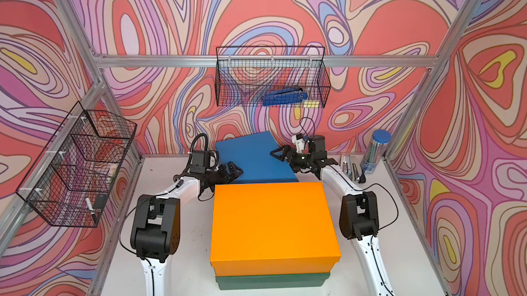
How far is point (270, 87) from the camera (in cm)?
101.7
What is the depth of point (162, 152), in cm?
125.0
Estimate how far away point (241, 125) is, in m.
1.15
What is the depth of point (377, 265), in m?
0.70
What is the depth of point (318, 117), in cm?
111.9
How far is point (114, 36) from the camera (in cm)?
86.0
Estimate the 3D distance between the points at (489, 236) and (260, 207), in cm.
64.6
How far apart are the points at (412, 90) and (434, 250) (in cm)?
61.5
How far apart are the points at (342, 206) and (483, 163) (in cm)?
42.3
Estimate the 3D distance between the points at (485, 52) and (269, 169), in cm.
73.6
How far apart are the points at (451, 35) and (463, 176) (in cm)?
45.5
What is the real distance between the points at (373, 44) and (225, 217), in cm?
76.7
